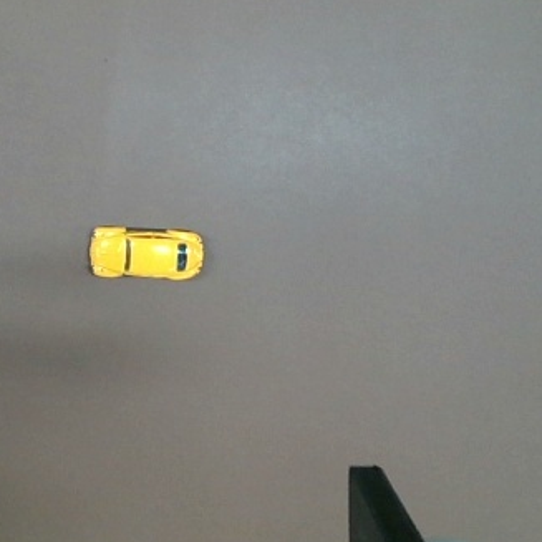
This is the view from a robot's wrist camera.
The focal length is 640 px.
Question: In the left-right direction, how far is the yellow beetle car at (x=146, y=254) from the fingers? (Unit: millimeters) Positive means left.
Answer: 37

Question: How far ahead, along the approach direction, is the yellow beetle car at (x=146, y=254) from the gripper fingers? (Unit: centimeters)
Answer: 41.8

